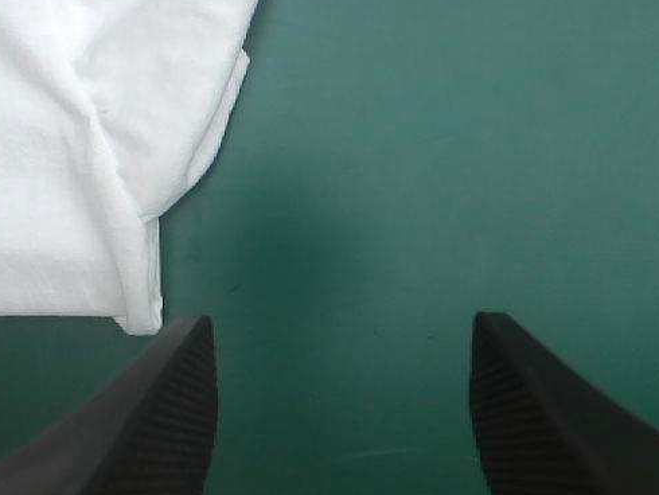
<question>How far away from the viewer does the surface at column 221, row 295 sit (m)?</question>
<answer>approximately 0.289m</answer>
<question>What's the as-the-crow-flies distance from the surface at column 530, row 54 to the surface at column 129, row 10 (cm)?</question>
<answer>approximately 17.5cm</answer>
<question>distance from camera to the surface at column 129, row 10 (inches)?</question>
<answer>approximately 10.6in</answer>
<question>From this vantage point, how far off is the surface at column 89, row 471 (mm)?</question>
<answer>approximately 75mm</answer>
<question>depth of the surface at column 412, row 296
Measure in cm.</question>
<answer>approximately 29.8cm</answer>
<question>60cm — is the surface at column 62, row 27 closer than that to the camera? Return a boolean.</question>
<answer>true</answer>
